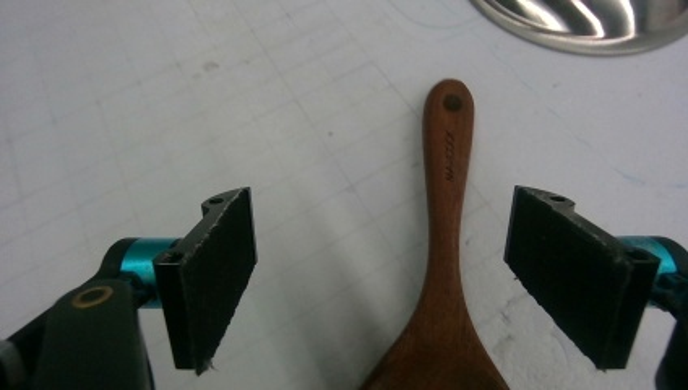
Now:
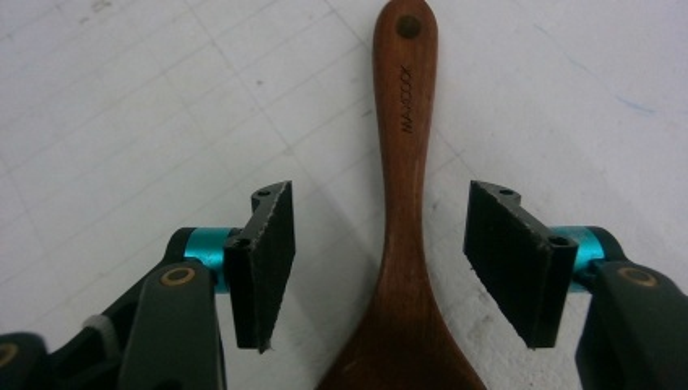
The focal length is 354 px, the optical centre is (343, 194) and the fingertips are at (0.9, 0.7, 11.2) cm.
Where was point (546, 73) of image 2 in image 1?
[558, 146]
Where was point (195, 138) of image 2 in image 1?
[276, 172]
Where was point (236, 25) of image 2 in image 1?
[314, 89]
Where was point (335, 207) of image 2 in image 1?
[386, 235]
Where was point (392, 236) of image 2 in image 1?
[435, 258]
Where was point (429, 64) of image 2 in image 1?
[467, 131]
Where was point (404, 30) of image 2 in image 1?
[449, 104]
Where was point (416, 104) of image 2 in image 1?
[457, 160]
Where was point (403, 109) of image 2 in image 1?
[447, 163]
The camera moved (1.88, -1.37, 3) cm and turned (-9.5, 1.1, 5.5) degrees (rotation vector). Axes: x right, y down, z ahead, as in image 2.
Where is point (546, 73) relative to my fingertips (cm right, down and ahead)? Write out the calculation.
In image 1: (558, 146)
Lens distortion: small
Corrected for the turn = (558, 146) rotated by (9.5, -1.1, -5.5) degrees = (549, 64)
Shift in y = 64 − 73 = -9 px, too small to triangulate
Depth by eye ≈ 12.9 cm
Right of the camera = (x − centre x) × depth ÷ focal length = (546 − 343) × 12.9 ÷ 354 = 7.4 cm
Down from the camera = (y − centre y) × depth ÷ focal length = (73 − 194) × 12.9 ÷ 354 = -4.4 cm
Offset = (right, down, depth) − fingertips = (7.4, -4.4, 12.9) − (0.9, 0.7, 11.2) = (6.5, -5.1, 1.7) cm
Between the fingers? no
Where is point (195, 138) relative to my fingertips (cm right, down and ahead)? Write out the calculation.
In image 1: (276, 172)
Lens distortion: small
Corrected for the turn = (276, 172) rotated by (9.5, -1.1, -5.5) degrees = (263, 119)
Shift in x = 263 − 195 = 68 px
Pixels from centre = 263 − 343 = -80 px
Depth = (focal length × move right − pixels from centre × move ahead) ÷ shift = (354 × 1.88 − (-80) × 3) ÷ 68 = (665.52 − (-240)) ÷ 68 = 905.52 ÷ 68 = 13.3 cm
Right of the camera = (x − centre x) × depth ÷ focal length = (195 − 343) × 13.3 ÷ 354 = -5.6 cm
Down from the camera = (y − centre y) × depth ÷ focal length = (138 − 194) × 13.3 ÷ 354 = -2.1 cm
Offset = (right, down, depth) − fingertips = (-5.6, -2.1, 13.3) − (0.9, 0.7, 11.2) = (-6.5, -2.8, 2.1) cm
Between the fingers? no
